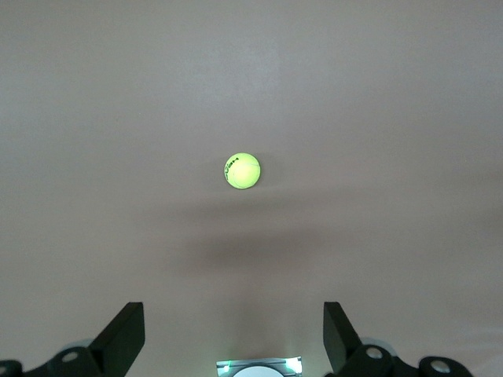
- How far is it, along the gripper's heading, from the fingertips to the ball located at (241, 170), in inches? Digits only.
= 14.9
